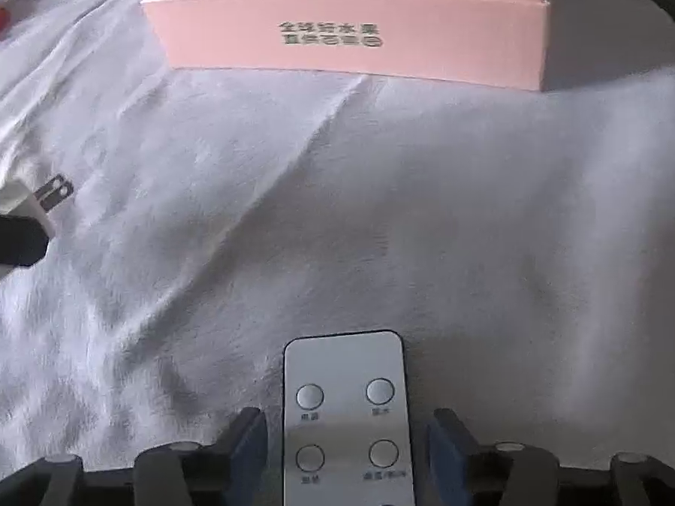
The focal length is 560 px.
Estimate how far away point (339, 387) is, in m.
0.168
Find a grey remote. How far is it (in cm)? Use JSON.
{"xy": [348, 459], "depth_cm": 15.6}
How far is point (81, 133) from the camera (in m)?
0.274
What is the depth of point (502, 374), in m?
0.168
